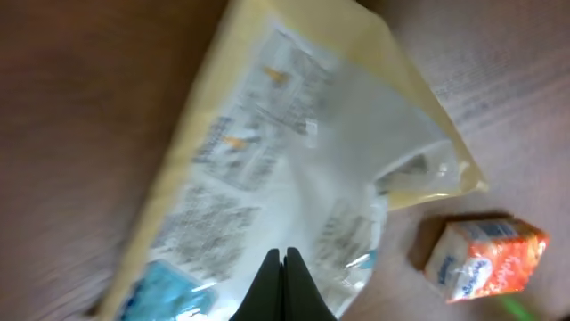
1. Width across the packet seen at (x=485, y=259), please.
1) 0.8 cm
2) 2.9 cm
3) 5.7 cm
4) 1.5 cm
3)
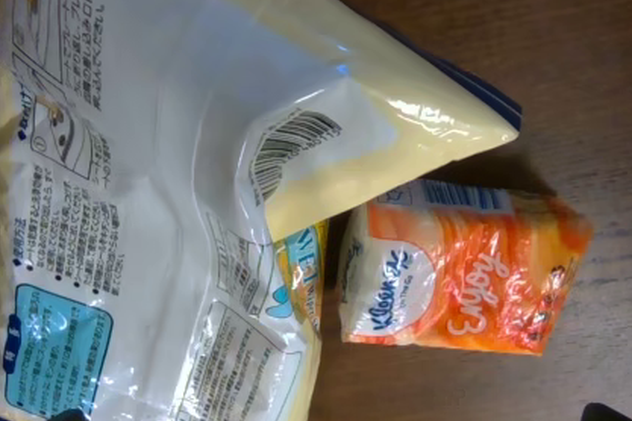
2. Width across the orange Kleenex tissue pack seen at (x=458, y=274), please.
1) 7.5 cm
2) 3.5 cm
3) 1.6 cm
1)
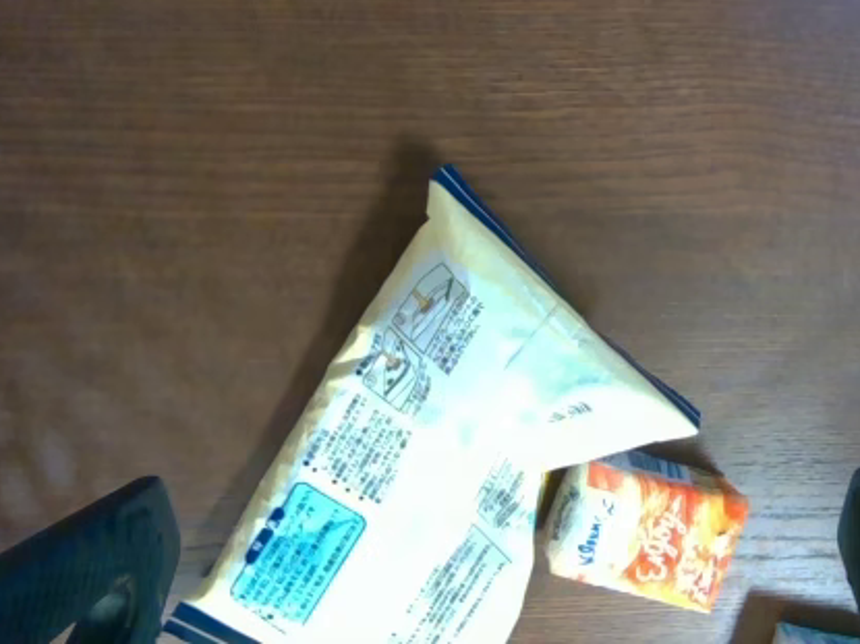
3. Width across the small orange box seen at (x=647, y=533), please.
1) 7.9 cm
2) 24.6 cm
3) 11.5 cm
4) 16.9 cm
1)
